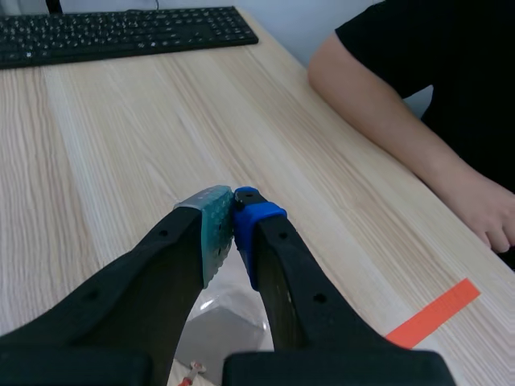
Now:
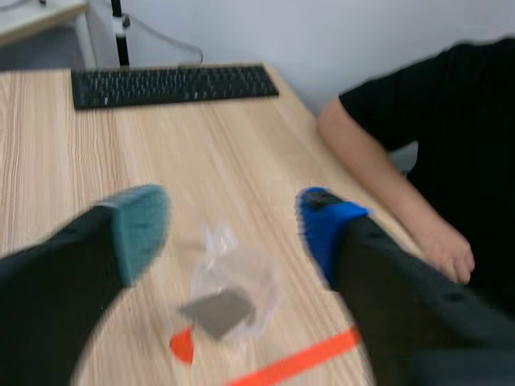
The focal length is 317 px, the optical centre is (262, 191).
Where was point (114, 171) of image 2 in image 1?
[46, 147]
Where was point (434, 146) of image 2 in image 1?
[461, 86]
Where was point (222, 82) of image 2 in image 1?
[186, 28]
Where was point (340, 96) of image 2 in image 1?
[337, 30]
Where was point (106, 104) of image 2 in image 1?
[30, 60]
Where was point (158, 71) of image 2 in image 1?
[99, 17]
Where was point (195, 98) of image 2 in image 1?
[153, 48]
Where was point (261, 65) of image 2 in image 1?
[233, 8]
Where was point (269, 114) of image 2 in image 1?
[249, 65]
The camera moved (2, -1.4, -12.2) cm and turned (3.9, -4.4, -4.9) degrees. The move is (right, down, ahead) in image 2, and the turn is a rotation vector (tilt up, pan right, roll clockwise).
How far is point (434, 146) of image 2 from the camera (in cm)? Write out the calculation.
In image 1: (461, 86)
Lens distortion: small
Corrected for the turn = (461, 86) rotated by (-3.9, 4.4, 4.9) degrees = (500, 123)
Disparity in x = 500 − 434 = 66 px
Pixels from centre = 500 − 262 = 238 px
Depth = (focal length × move right − pixels from centre × move ahead) / disparity = (317 × 2 − 238 × (-12.2)) / 66 = (634 − (-2903.6)) / 66 = 3537.6 / 66 = 53.6 cm
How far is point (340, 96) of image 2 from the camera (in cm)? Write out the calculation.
In image 1: (337, 30)
Lens distortion: small
Corrected for the turn = (337, 30) rotated by (-3.9, 4.4, 4.9) degrees = (373, 61)
Disparity in y = 61 − 96 = -35 px
Pixels from centre = 61 − 191 = -130 px
Depth = (focal length × move down − pixels from centre × move ahead) / disparity = (317 × (-1.4) − (-130) × (-12.2)) / (-35) = (-443.8 − 1586) / (-35) = -2029.8 / (-35) = 58.0 cm
